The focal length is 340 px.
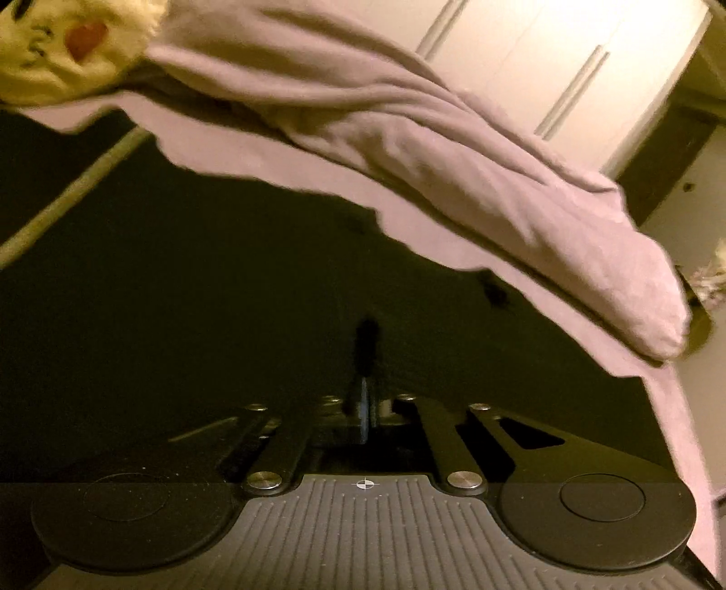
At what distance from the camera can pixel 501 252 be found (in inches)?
16.95

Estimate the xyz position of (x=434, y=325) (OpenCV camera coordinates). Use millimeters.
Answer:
(54, 19, 255)

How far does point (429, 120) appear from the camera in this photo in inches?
15.55

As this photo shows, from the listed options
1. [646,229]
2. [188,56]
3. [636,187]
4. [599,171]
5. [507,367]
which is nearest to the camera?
[507,367]

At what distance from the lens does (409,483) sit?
6.2 cm

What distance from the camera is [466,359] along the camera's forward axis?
0.808 feet

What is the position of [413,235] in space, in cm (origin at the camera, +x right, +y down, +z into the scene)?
(5.3, -6.9, 35.4)

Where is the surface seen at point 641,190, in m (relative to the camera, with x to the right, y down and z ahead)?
(2.761, -1.096, 2.387)

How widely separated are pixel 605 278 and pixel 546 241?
0.411ft

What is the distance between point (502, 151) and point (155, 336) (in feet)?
1.67

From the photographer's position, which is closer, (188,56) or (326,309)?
(326,309)

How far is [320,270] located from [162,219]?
4.48 inches

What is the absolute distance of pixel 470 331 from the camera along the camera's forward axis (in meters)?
0.27

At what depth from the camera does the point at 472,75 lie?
1476 mm

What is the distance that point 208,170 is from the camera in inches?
11.00

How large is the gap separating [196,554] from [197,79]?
0.45 metres

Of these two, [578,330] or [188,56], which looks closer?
[188,56]

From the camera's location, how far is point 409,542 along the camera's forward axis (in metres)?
0.05

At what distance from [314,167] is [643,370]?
2.045ft

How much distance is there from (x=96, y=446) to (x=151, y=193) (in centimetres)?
16.8

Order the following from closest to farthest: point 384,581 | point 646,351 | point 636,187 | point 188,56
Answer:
point 384,581
point 188,56
point 646,351
point 636,187

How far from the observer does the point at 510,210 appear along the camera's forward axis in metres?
0.39

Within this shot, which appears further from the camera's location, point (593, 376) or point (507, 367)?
point (593, 376)
